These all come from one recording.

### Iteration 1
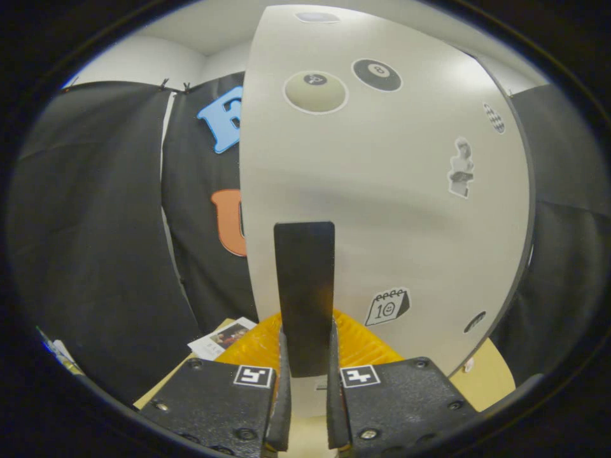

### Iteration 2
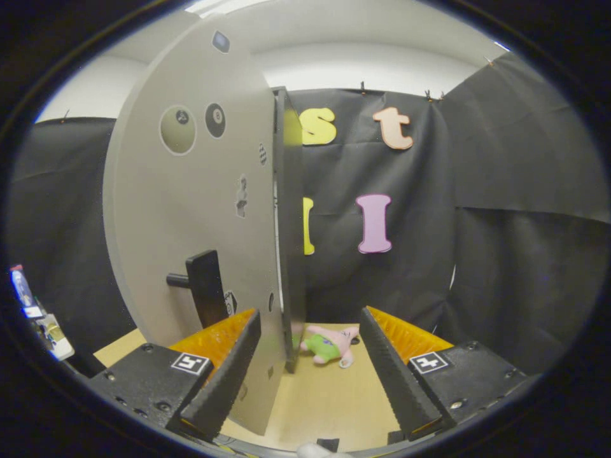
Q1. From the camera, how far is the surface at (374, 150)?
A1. around 37.0 inches


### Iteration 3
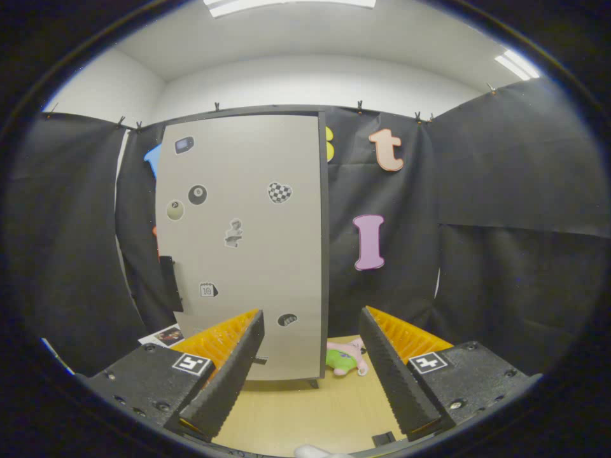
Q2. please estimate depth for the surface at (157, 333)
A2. around 24.3 inches

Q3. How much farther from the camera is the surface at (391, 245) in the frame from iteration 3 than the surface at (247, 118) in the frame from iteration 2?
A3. 30.4 inches

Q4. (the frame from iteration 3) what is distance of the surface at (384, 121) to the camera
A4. around 41.1 inches

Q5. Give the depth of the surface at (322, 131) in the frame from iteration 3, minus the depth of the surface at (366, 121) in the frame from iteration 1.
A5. 11.1 inches

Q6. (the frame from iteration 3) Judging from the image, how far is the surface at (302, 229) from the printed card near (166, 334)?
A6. around 31.7 inches

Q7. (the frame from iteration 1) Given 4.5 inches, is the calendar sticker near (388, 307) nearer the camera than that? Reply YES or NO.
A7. NO

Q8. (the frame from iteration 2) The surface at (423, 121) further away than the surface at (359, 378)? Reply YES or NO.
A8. YES

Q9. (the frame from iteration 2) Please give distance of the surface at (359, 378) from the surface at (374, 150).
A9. around 44.4 inches

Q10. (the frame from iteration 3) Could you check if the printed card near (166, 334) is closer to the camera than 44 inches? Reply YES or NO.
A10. YES

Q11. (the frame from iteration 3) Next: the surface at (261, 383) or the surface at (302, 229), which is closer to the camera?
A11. the surface at (302, 229)

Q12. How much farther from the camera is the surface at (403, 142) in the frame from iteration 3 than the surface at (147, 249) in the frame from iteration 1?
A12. 13.4 inches

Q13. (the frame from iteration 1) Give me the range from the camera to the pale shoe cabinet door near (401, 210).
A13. around 6.4 inches

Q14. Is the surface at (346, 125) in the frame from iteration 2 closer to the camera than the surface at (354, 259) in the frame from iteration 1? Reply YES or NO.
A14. NO

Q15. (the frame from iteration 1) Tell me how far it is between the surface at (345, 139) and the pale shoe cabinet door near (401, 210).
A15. around 3.2 inches

